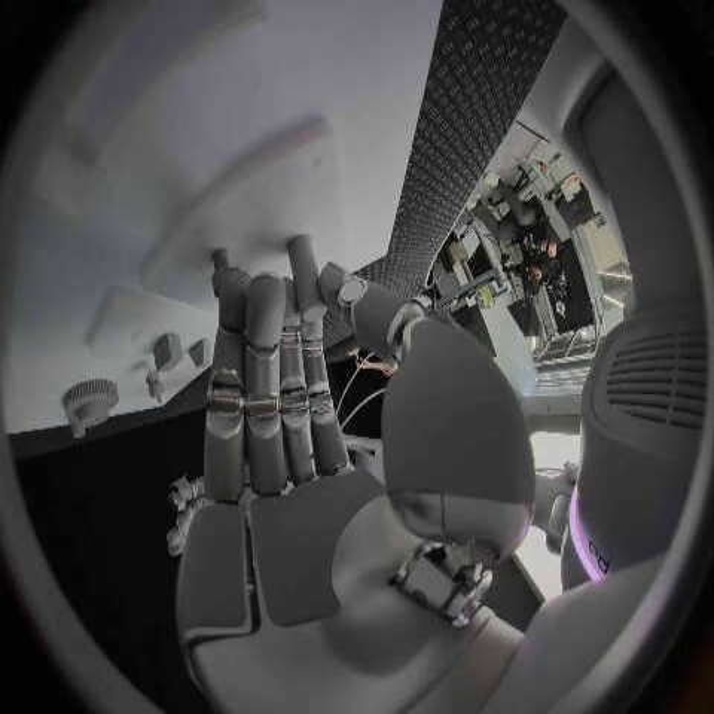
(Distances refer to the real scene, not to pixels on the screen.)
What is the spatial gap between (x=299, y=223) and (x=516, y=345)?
10.226 ft

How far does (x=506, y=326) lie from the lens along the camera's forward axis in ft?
7.381

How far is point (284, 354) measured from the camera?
98 millimetres

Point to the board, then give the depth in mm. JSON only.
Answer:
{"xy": [262, 201], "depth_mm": 80}

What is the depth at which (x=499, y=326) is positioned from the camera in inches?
91.06

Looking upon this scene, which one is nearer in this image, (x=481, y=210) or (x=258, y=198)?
(x=258, y=198)

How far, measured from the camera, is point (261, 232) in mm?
98

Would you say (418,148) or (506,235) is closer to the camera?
(418,148)

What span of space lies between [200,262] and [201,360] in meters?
0.091

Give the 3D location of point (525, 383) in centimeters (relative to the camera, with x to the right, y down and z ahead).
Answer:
(246.6, 30.6, 219.2)

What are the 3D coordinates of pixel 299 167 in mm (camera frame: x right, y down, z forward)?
(-24, -70, 75)

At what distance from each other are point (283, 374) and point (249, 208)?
0.068 m

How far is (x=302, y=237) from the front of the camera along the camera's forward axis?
4.62 inches

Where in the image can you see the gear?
(89, 399)

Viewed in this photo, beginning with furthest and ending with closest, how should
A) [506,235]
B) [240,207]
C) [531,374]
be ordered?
1. [531,374]
2. [506,235]
3. [240,207]

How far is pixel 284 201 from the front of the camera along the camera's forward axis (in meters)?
0.088

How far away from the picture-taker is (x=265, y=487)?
7.6cm

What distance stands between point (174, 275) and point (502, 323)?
10.170ft

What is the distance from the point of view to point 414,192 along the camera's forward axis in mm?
145
